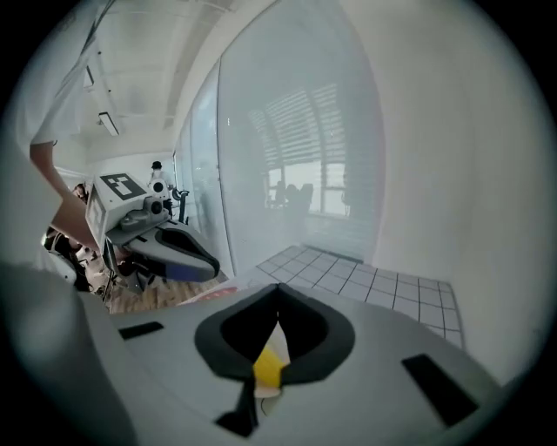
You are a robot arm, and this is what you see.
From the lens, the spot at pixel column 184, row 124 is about 166 centimeters away.
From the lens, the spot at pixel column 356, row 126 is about 31 centimeters away.
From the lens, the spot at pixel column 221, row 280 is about 136 centimeters away.
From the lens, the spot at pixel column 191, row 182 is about 172 centimeters away.
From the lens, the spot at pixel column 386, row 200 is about 31 centimeters away.
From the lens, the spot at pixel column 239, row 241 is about 100 centimeters away.
